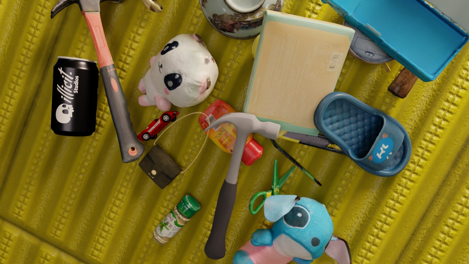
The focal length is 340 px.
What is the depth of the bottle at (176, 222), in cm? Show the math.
Edge pixels: (195, 199), (155, 240)
Real span ≈ 11.6 cm
Apparent span = sqrt((195 - 155)^2 + (240 - 199)^2) = 57 px
Depth = focal length * real span / apparent span = 340 * 11.6 / 57 = 69.2 cm
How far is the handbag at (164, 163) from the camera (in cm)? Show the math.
Edge pixels: (205, 114), (150, 178)
Real span ≈ 16.1 cm
Apparent span = sqrt((205 - 150)^2 + (178 - 114)^2) = 84 px
Depth = focal length * real span / apparent span = 340 * 16.1 / 84 = 65.2 cm
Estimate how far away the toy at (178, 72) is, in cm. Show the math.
Edge pixels: (140, 79), (217, 79)
Real span ≈ 14.2 cm
Apparent span = 217 - 140 = 77 px
Depth = focal length * real span / apparent span = 340 * 14.2 / 77 = 62.7 cm
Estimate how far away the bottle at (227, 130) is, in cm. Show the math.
Edge pixels: (208, 106), (253, 163)
Real span ≈ 13.6 cm
Apparent span = sqrt((253 - 208)^2 + (163 - 106)^2) = 73 px
Depth = focal length * real span / apparent span = 340 * 13.6 / 73 = 63.3 cm
